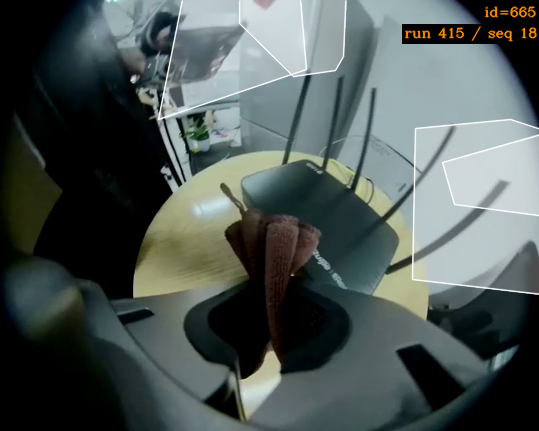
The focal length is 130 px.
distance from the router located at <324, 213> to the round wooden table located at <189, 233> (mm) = 214
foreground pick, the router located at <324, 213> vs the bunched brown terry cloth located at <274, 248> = bunched brown terry cloth
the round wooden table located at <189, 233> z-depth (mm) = 186
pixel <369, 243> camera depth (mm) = 155
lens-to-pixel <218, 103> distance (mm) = 751
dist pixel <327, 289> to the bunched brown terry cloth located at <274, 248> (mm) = 46
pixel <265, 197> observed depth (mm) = 188
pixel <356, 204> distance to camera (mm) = 198
